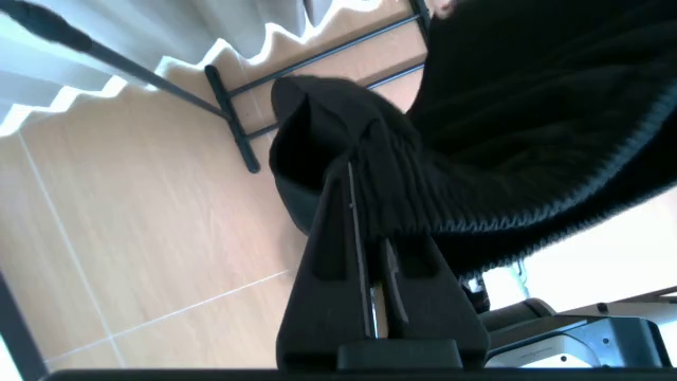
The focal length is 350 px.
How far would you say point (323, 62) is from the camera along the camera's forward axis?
3.998ft

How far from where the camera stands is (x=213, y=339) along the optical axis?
1.246 m

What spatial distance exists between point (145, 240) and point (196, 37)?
2.383ft

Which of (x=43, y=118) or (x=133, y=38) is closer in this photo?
(x=133, y=38)

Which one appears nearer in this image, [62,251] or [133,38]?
[133,38]

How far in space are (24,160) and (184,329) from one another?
0.845 metres

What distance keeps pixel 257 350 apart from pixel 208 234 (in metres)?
0.456

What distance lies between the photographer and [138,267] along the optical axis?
4.092 ft

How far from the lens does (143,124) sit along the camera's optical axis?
1241mm

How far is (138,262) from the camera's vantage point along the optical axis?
1.247m

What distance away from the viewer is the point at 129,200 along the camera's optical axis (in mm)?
1249

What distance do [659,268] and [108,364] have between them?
6.675ft

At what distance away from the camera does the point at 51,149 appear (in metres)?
1.250

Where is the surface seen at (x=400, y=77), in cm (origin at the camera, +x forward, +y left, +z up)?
(121.7, -22.8, 38.8)

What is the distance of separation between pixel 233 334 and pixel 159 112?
842 mm

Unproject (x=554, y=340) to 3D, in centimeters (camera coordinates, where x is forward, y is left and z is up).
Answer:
(38.7, -24.8, -17.2)

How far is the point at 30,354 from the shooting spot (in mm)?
1166

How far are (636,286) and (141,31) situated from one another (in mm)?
1831

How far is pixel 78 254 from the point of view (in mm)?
1250

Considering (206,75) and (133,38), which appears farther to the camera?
(206,75)

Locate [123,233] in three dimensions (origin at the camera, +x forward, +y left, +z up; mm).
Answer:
(1249, 767, -163)
